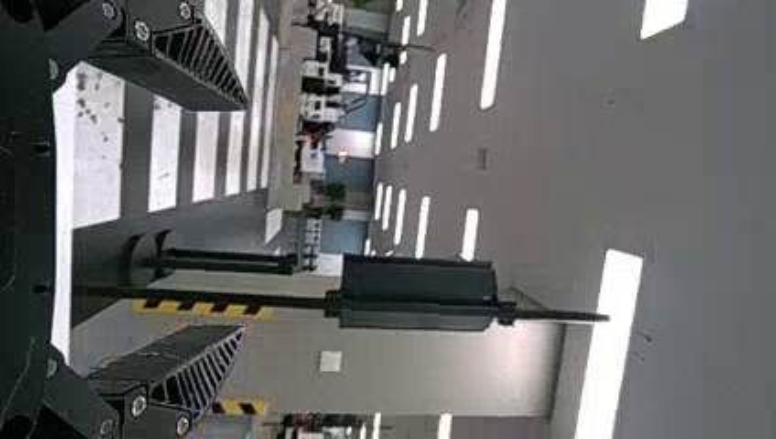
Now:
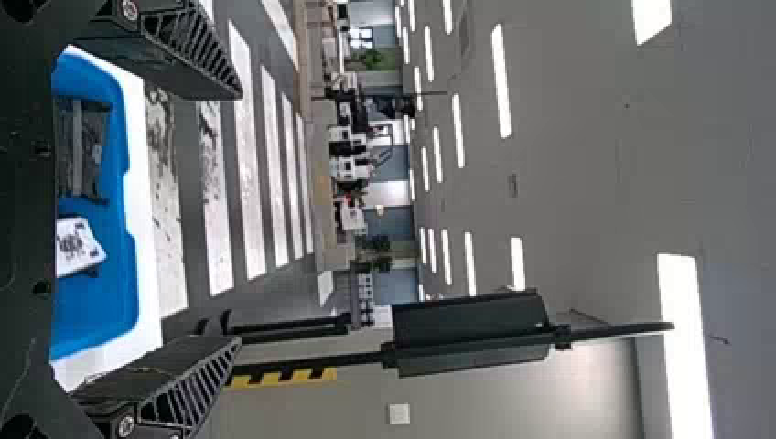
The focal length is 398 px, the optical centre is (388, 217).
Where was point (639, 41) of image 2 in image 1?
[644, 35]
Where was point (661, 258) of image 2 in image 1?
[610, 254]
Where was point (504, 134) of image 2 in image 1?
[483, 105]
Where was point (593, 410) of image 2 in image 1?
[514, 385]
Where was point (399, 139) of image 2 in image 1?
[375, 89]
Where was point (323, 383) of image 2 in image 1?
[257, 320]
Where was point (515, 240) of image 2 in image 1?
[472, 212]
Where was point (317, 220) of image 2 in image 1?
[277, 155]
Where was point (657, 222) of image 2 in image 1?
[616, 219]
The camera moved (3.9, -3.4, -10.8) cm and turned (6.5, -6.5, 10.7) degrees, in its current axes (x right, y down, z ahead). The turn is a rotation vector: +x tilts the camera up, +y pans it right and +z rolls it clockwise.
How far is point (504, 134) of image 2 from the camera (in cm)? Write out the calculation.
In image 1: (483, 105)
Lens distortion: small
Without the rotation = (483, 105) rotated by (-6.5, 6.5, -10.7) degrees = (510, 130)
Parallax in x = 510 - 504 = 6 px, too small to triangulate
Depth: about 459.4 cm
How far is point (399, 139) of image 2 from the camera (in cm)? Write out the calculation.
In image 1: (375, 89)
Lens distortion: small
Without the rotation = (375, 89) rotated by (-6.5, 6.5, -10.7) degrees = (401, 137)
Parallax in x = 401 - 399 = 2 px, too small to triangulate
Depth: about 1255.5 cm
